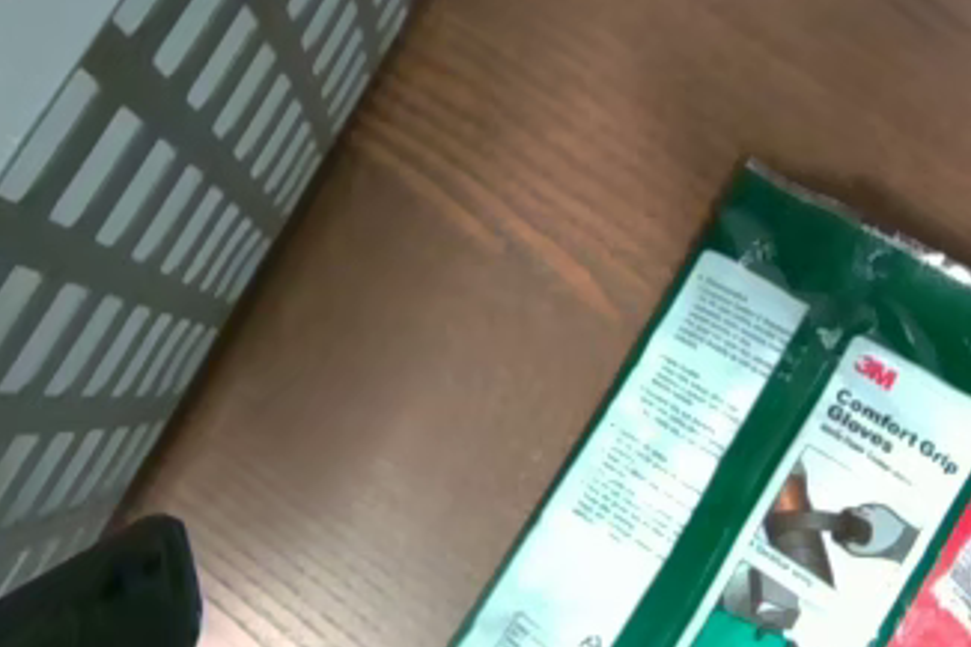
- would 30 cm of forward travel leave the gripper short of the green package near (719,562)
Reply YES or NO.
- NO
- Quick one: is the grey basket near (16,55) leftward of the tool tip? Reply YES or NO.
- YES
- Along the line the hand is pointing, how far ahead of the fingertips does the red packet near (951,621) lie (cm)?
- approx. 18.8 cm
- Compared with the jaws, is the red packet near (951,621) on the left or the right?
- right
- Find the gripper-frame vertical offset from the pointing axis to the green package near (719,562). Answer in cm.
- down by 19.3 cm
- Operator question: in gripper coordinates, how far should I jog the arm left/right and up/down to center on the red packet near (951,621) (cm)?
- right by 13.3 cm / down by 21.7 cm
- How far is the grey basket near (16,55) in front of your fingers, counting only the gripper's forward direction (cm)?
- approx. 8.7 cm
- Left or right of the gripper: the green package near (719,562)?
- right
